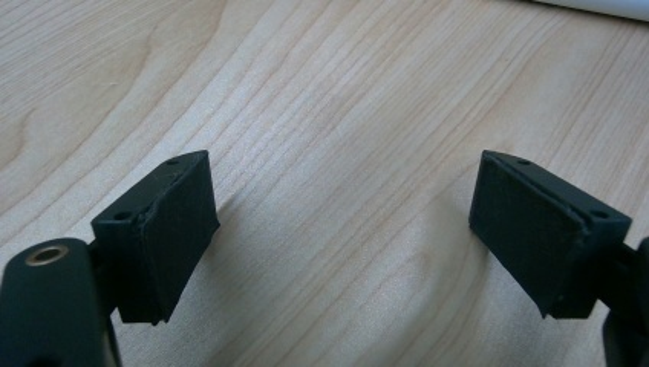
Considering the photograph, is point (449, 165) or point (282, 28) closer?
point (449, 165)

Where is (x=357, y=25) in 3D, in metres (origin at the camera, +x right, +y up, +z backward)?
(0.013, 0.065, -0.135)

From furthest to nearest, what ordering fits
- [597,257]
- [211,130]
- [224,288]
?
[211,130], [224,288], [597,257]

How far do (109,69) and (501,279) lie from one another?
152 millimetres

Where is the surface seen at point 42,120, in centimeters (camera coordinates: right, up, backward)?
(-9.8, 2.2, -11.5)

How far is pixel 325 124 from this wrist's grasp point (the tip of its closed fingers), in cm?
1.8

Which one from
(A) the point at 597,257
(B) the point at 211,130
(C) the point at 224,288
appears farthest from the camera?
(B) the point at 211,130

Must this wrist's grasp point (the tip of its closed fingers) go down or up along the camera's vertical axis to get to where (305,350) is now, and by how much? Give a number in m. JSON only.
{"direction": "down", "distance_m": 0.049}

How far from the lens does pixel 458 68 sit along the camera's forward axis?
127 mm

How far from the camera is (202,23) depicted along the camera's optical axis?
0.439ft

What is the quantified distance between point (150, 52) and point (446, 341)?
0.466 ft

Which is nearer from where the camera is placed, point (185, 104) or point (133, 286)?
point (133, 286)

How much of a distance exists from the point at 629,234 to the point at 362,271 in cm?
8.3

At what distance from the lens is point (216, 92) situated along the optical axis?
0.12 metres

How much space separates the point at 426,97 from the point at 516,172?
0.06m

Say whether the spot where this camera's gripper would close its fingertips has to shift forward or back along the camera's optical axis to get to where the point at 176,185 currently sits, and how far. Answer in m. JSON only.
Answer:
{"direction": "back", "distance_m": 0.039}

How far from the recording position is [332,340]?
0.09 metres

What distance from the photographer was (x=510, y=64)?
128 millimetres

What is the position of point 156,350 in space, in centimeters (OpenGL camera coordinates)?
(-4.4, -4.4, -8.7)

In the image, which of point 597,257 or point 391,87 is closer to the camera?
point 597,257

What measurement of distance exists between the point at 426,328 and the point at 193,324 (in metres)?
0.06

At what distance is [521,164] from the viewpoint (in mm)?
75

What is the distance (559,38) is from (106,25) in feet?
0.60

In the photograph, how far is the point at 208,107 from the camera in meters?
0.12

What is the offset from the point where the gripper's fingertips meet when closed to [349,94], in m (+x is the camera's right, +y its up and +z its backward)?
(0.004, 0.028, -0.014)

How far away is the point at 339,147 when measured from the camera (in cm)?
11.2

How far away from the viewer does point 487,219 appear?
0.269ft
